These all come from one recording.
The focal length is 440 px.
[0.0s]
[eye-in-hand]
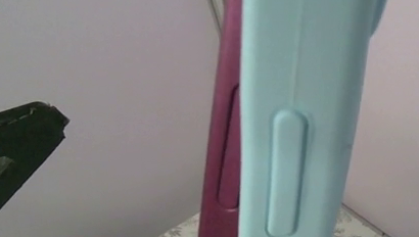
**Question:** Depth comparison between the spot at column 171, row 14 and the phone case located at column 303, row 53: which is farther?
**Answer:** The spot at column 171, row 14.

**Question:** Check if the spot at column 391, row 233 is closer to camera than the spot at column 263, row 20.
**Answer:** Nope.

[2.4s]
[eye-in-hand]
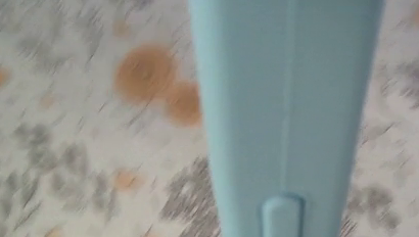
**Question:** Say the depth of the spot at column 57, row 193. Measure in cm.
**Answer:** 32.8 centimetres.

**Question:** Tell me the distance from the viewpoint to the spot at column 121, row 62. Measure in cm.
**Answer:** 34.4 centimetres.

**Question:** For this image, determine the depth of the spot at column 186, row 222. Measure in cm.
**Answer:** 29.3 centimetres.

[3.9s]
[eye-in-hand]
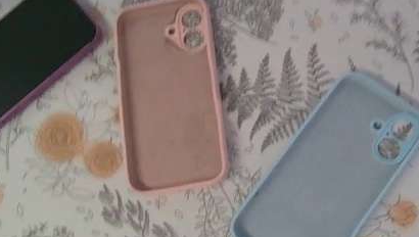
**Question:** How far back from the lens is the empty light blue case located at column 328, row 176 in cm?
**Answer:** 30.7 centimetres.

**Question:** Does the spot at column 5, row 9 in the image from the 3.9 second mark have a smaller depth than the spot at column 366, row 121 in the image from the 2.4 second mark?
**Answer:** Nope.

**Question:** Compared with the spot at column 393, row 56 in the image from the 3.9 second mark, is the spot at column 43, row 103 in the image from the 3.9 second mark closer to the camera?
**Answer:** Nope.

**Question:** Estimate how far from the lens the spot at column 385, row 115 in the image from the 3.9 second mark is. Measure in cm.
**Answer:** 30.8 centimetres.

